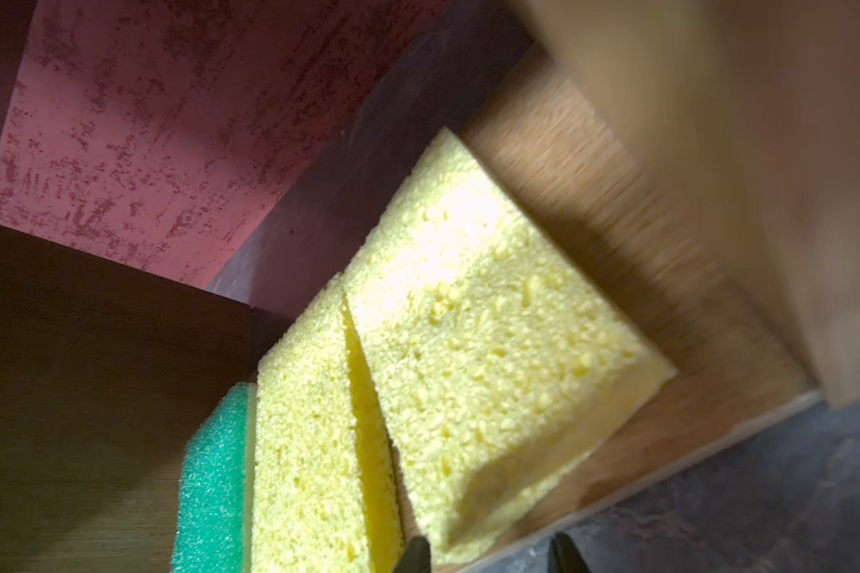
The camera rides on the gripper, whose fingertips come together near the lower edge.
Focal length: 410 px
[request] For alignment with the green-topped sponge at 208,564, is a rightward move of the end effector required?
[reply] No
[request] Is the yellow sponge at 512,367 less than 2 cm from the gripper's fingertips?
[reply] No
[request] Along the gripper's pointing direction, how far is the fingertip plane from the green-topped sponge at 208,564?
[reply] 2.3 in
